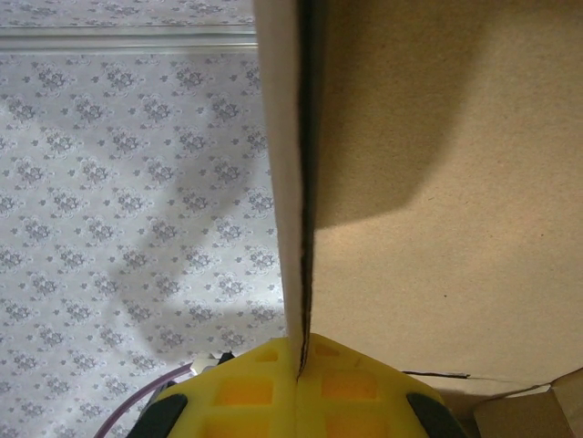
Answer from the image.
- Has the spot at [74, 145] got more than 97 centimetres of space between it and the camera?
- No.
